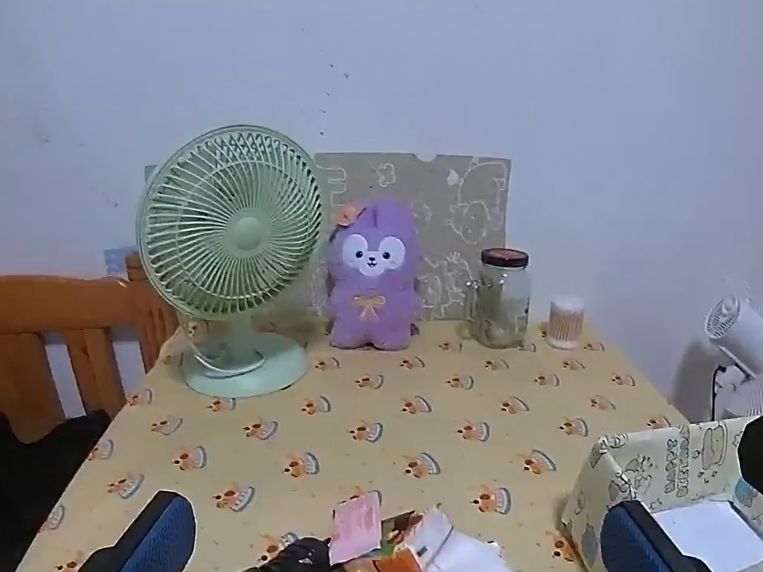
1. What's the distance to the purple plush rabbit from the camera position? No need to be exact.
699 millimeters
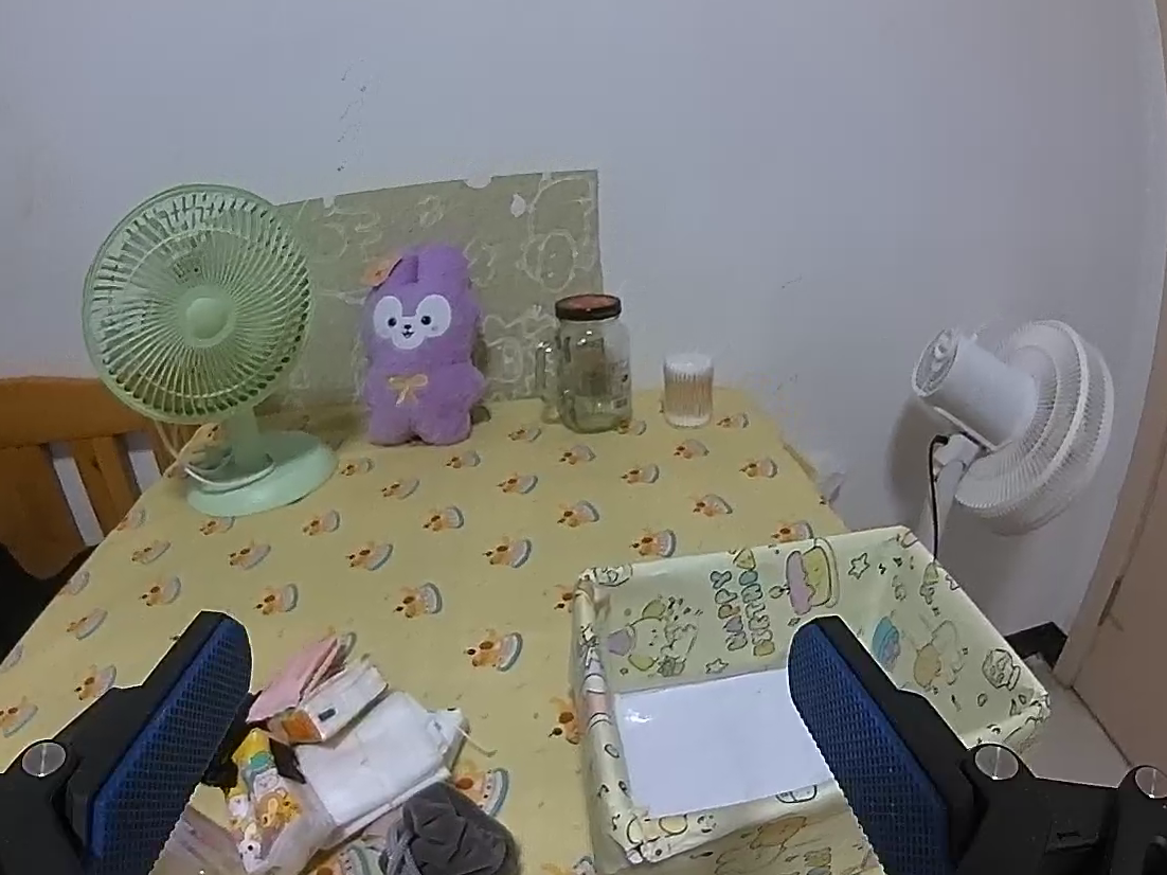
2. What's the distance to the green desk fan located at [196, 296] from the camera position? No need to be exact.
491 millimeters
